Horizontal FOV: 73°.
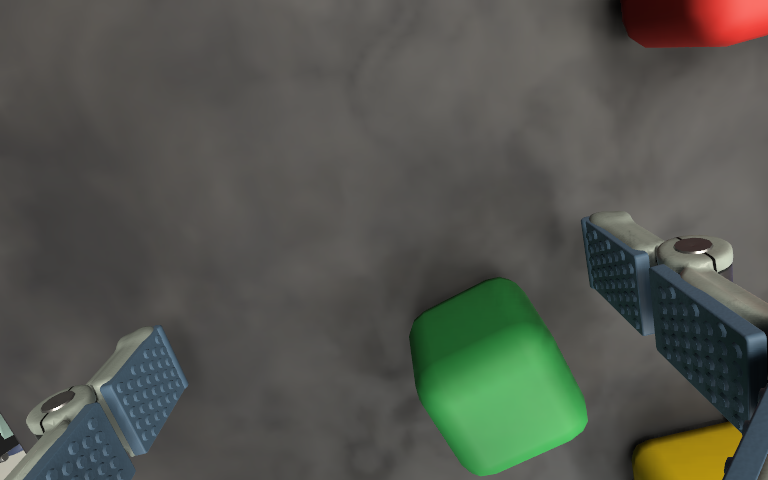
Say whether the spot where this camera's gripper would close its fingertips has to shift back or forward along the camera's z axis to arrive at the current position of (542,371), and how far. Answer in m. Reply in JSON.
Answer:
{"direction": "back", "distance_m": 0.023}

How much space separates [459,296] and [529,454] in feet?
0.179

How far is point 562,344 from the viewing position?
0.202 m

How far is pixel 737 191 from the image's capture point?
7.20 inches

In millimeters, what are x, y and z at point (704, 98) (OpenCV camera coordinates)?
(106, -47, 172)

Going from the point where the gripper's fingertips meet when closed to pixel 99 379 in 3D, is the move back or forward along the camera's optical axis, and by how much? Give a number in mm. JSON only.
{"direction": "back", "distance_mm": 28}

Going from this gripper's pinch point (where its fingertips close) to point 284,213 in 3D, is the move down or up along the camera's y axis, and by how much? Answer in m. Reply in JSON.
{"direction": "up", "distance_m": 0.030}

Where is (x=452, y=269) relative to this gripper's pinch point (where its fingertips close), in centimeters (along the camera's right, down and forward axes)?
(2.8, -1.0, 2.0)

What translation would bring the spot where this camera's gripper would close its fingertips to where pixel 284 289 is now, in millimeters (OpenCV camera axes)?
(-34, -3, 21)

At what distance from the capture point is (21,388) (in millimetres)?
204

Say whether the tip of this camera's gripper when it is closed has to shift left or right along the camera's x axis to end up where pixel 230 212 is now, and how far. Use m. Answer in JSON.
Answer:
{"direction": "left", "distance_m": 0.050}

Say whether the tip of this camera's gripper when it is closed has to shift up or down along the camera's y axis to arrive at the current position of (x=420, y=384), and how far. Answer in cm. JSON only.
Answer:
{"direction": "down", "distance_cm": 2.2}

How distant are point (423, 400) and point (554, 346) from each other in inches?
1.64

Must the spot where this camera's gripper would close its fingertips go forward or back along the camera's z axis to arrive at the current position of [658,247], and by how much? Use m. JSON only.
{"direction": "back", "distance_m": 0.040}

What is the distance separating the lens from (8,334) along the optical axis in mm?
195

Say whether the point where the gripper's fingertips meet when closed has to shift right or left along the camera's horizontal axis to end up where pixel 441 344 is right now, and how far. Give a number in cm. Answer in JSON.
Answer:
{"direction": "right", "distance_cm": 2.1}

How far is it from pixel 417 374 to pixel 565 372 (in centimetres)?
4.4

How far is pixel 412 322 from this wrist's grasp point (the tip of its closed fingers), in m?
0.032

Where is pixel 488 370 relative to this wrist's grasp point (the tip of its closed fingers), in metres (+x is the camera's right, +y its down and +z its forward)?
(0.033, 0.016, -0.023)

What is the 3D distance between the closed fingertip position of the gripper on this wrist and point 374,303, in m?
0.024
